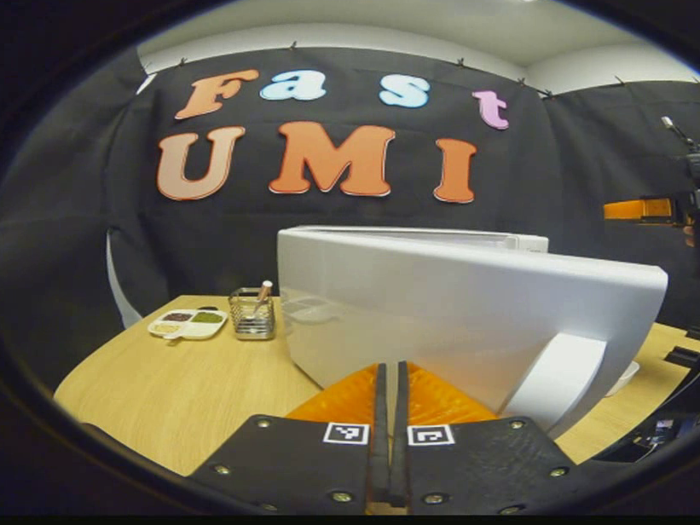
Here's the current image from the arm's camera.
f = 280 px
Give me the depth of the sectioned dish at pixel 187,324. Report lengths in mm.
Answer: 523 millimetres.
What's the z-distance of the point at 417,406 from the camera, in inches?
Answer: 3.9 inches.
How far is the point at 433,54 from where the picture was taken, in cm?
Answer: 95.5 centimetres.
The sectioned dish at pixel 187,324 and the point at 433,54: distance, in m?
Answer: 1.621 metres.
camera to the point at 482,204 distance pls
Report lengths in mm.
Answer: 941 millimetres.
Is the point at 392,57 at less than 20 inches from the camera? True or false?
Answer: False.
